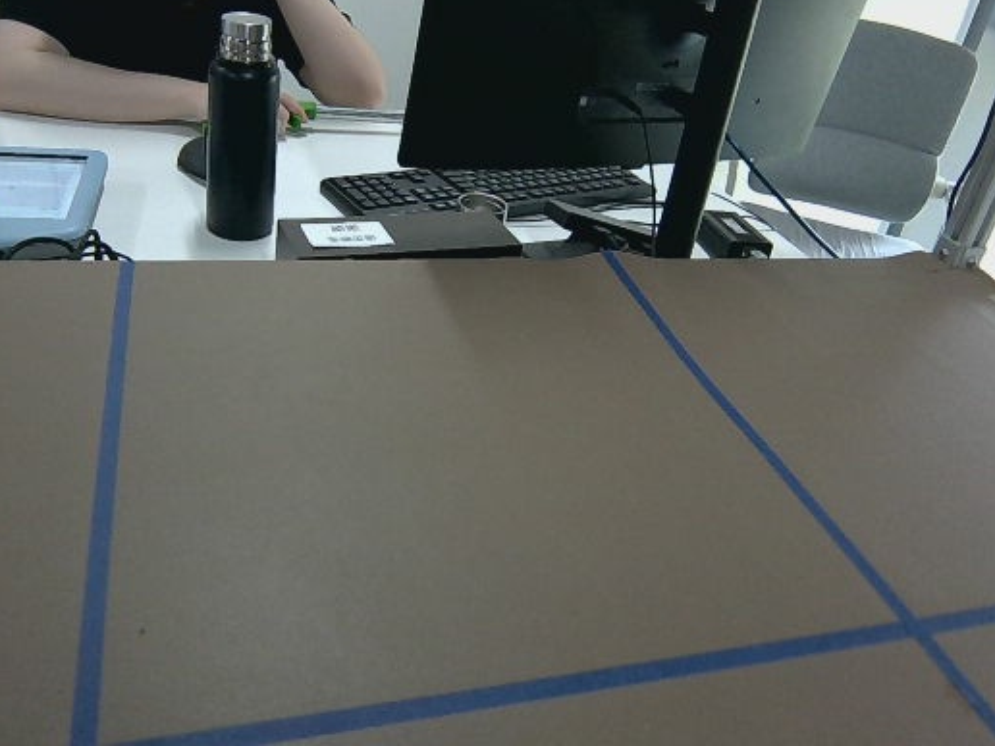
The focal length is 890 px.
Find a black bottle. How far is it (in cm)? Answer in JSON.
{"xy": [243, 76], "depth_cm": 86.4}
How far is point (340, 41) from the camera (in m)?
1.29
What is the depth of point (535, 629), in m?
0.42
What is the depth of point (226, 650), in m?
0.39
